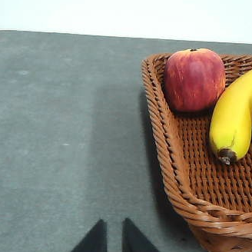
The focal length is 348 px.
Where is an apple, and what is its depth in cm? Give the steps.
Pixel: (194, 77)
Edge pixels: (192, 50), (198, 111)
Apparent size = √((198 - 192)² + (111 - 50)²) = 61 px
Physical size ≈ 6.6 cm
Depth = focal length × physical size / apparent size = 348 × 6.6 / 61 = 37.7 cm
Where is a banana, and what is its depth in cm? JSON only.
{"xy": [243, 99], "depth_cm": 36.1}
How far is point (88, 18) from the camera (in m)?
0.691
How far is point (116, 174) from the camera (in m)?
0.330
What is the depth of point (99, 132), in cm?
39.1
